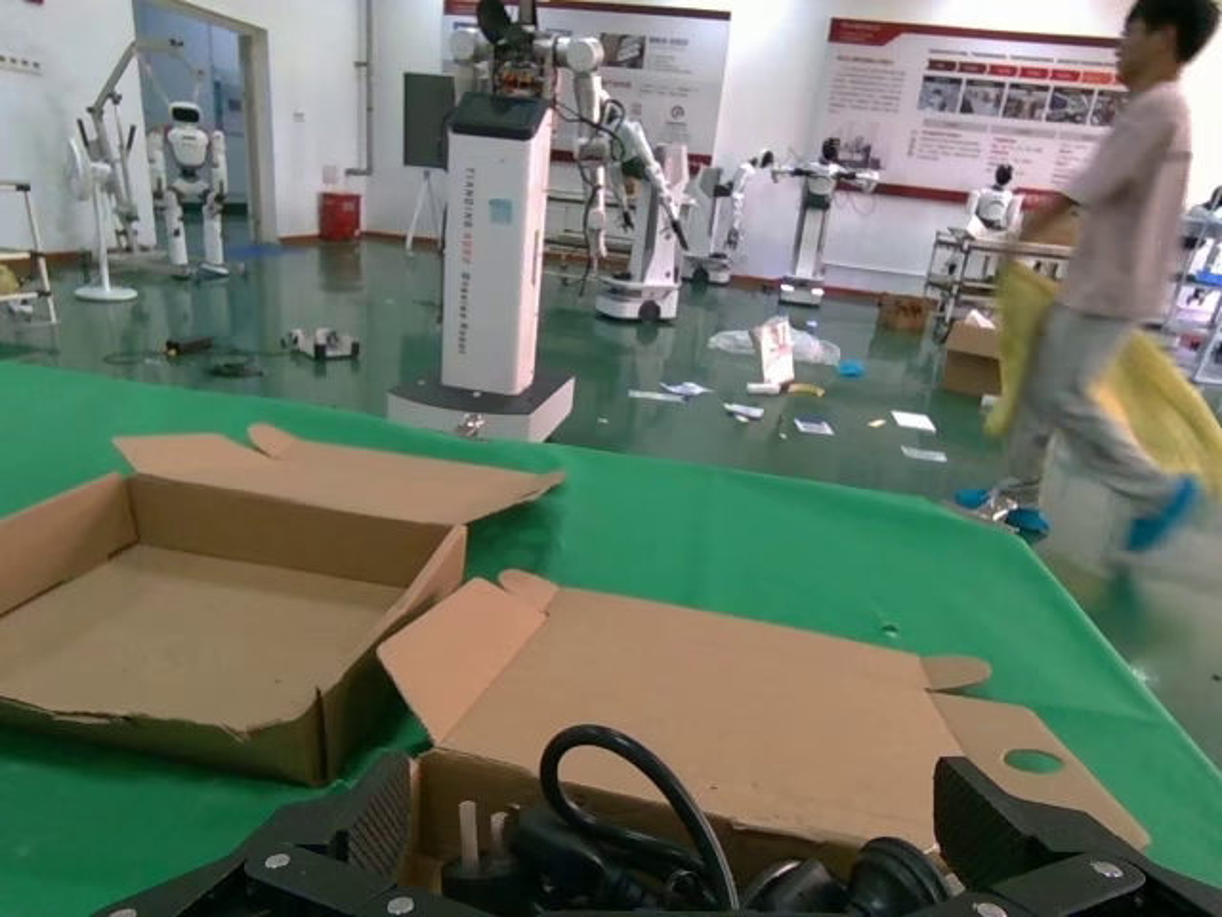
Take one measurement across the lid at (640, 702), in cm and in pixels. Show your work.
Physical size ≈ 32.7 cm
Endpoints: (380, 653), (1104, 791)
Size in pixels = √((1104 − 380)² + (791 − 653)²) = 737 px
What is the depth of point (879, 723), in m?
0.37
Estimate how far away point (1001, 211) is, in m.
5.67
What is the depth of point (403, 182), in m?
7.19
